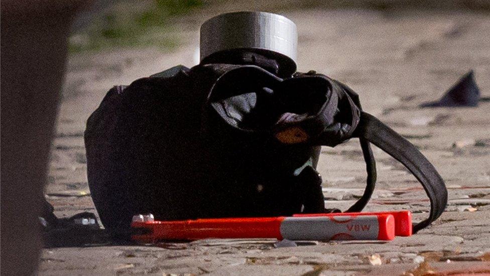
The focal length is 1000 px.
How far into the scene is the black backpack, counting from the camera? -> About 1.21m
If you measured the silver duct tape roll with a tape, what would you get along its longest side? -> About 0.12m
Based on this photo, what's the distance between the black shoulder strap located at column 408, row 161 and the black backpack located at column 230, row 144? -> About 0.22m
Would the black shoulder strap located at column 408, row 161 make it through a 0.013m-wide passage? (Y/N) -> N
